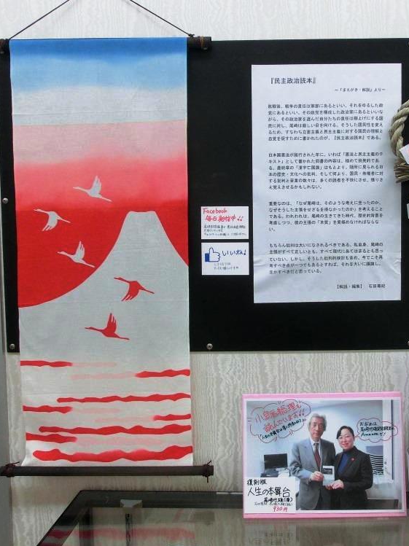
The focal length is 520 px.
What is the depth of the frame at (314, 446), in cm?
97.0
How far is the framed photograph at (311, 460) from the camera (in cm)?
97.0
